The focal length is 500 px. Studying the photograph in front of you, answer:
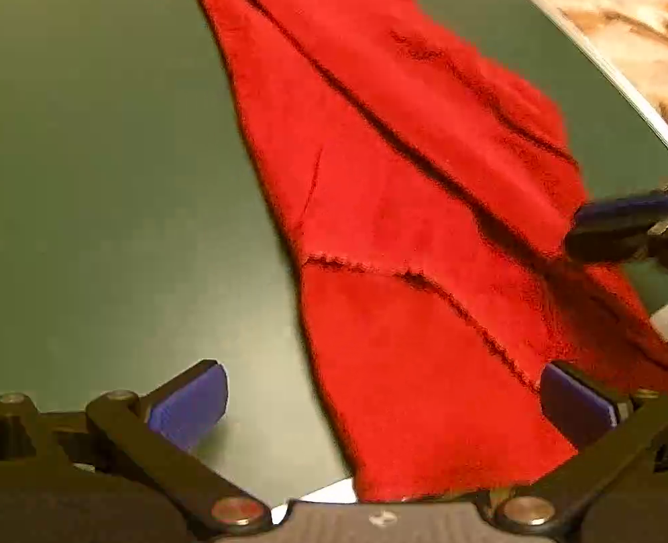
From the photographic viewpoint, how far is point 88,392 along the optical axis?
6.76 inches

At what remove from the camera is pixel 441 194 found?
0.817 feet

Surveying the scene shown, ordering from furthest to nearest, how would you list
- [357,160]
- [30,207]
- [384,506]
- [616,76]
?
[616,76] > [357,160] > [30,207] > [384,506]

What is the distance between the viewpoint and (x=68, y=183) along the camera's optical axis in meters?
0.21

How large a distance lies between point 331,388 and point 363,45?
8.85 inches

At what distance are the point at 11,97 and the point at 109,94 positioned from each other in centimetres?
6.5

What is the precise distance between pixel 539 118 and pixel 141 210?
0.24 meters

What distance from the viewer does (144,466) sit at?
0.07 meters

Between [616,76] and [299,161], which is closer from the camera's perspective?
[299,161]

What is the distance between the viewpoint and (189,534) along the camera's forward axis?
2.23 inches

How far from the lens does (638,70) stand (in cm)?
41.6

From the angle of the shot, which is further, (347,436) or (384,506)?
(347,436)

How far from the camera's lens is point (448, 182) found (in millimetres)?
253

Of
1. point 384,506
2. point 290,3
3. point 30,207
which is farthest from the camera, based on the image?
point 290,3

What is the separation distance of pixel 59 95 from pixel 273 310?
0.587ft

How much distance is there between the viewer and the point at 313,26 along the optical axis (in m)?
0.30

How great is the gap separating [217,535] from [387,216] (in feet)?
0.62

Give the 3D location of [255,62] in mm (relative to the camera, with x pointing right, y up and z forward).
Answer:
(-49, 123, 276)

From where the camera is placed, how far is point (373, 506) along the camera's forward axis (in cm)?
6.3

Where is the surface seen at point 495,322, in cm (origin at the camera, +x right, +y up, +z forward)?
(7.1, -2.3, 21.1)

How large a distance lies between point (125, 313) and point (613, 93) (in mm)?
405

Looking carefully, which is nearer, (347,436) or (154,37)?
(347,436)

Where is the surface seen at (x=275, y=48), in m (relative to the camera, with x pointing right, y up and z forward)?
(-0.039, 0.136, 0.286)
